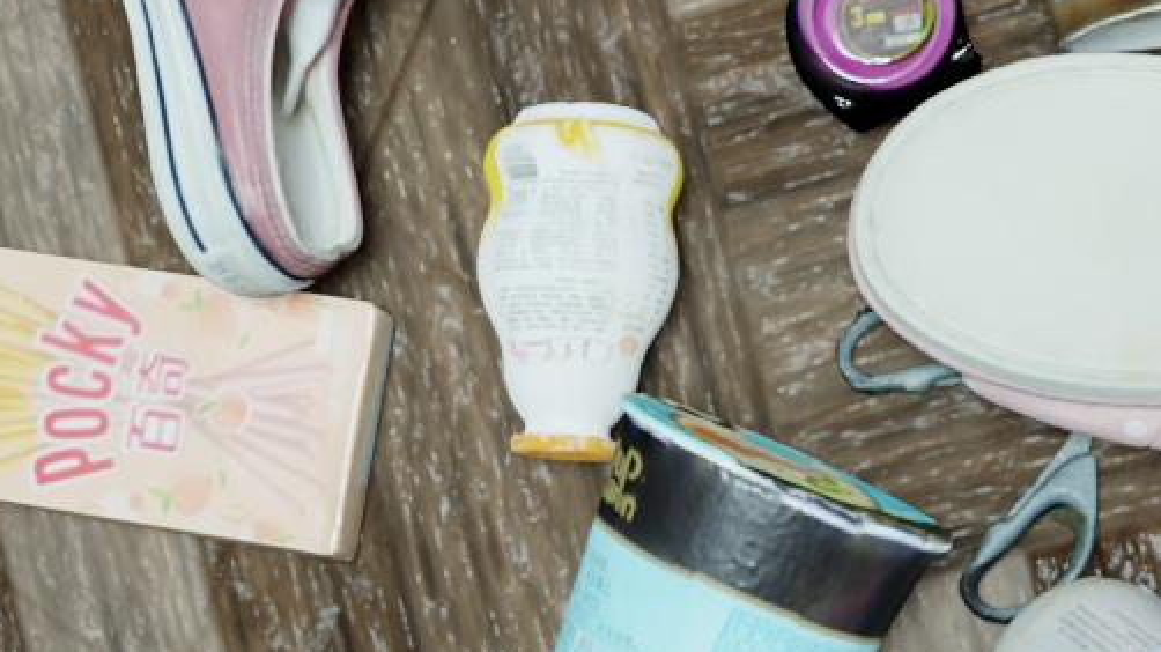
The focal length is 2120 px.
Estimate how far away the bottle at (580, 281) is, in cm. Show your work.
Edges: (584, 101), (568, 461)
Physical span ≈ 11.4 cm
Apparent span = √((584 − 568)² + (461 − 101)²) = 360 px
Distance from the camera = focal length × physical span ÷ apparent span = 2120 × 11.4 ÷ 360 = 67.1 cm
